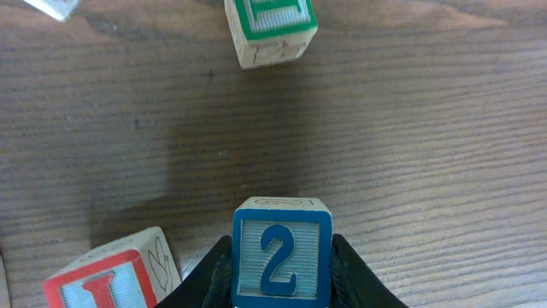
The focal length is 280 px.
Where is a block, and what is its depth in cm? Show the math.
Pixel: (282, 244)
Opposite edges: (232, 251), (330, 253)
Apparent size = sqrt((330 - 232)^2 + (253 - 251)^2) = 98 px
True size ≈ 2.9 cm
Distance = focal length * true size / apparent size = 280 * 2.9 / 98 = 8.3 cm
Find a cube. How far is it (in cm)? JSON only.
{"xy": [272, 24], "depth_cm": 9.9}
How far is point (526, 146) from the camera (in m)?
0.151
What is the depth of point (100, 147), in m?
0.116
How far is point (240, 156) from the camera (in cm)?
12.6
